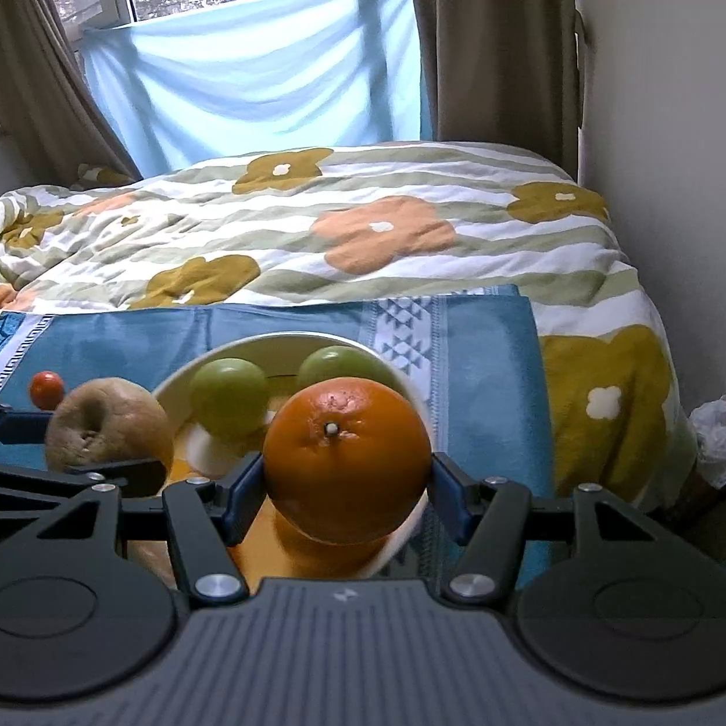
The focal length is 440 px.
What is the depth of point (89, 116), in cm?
132.2
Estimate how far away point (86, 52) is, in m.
1.190
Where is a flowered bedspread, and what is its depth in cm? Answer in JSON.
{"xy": [303, 226], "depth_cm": 87.6}
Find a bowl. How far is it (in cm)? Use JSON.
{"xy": [278, 355], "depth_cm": 31.4}
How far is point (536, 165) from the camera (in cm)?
101.1
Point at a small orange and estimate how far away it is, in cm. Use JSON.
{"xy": [345, 450], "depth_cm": 11.7}
